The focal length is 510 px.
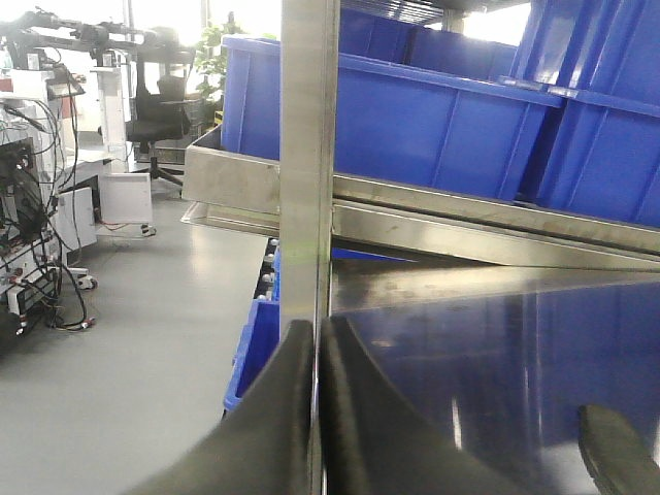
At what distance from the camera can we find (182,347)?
75.72 inches

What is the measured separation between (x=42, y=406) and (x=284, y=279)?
4.414ft

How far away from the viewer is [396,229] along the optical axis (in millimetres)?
639

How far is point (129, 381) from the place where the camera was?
1723 mm

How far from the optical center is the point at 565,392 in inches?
15.85

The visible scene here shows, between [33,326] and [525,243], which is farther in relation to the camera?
[33,326]

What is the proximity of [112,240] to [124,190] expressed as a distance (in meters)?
0.295

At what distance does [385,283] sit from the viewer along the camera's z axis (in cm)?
58.4

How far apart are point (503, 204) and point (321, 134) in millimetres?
262

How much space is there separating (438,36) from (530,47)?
0.338m

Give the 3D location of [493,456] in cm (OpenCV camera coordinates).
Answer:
(11.6, 15.2, 33.7)

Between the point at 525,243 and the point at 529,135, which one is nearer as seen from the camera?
the point at 525,243

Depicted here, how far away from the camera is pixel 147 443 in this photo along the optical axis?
1.466 metres

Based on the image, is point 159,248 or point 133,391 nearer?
point 133,391

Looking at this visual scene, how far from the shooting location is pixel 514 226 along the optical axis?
679mm

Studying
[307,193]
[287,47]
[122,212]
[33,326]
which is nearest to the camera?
[287,47]

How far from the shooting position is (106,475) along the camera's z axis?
1357 mm

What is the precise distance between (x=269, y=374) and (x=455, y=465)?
4.0cm

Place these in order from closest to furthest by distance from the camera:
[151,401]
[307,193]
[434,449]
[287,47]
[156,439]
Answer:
[434,449] < [287,47] < [307,193] < [156,439] < [151,401]

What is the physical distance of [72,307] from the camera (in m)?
2.127

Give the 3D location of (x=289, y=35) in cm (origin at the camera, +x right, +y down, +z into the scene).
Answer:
(-2.9, -20.7, 56.0)

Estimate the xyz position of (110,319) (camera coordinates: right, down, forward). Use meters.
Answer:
(-0.830, 0.383, 2.081)

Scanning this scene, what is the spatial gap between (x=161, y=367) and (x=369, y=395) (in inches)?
73.30
